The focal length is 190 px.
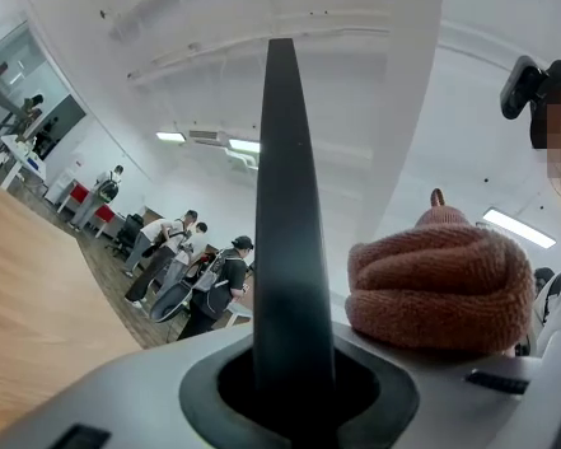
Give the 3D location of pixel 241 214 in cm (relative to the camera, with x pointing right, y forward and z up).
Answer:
(-92.1, 446.0, 23.8)

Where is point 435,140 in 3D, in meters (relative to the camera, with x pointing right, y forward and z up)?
(1.988, 1.954, 1.100)

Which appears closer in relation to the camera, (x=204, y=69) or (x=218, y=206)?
(x=204, y=69)

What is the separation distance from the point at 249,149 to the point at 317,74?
1.52m

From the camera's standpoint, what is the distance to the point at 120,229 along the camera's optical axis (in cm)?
437.1

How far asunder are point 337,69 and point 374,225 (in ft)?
6.37

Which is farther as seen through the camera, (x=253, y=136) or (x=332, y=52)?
(x=253, y=136)

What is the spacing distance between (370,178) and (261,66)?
7.707 feet

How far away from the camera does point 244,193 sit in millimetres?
4706

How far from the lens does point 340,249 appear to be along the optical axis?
11.772 ft

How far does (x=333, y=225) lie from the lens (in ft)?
12.59

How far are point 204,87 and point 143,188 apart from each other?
395.6cm

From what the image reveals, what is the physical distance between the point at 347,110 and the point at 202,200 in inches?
159.03

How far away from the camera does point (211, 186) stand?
5.06m

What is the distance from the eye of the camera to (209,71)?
2771mm

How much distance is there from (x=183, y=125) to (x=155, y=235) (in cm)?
299.9

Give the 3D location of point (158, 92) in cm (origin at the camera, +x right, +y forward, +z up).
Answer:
(-302.6, 379.2, 324.6)

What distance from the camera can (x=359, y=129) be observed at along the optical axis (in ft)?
8.13

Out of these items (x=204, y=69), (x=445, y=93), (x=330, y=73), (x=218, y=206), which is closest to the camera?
(x=445, y=93)

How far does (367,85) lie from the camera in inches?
75.82

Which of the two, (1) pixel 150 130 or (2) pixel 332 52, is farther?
(1) pixel 150 130

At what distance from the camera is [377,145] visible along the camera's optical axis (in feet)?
3.79

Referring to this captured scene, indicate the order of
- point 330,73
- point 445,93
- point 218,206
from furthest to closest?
1. point 218,206
2. point 330,73
3. point 445,93
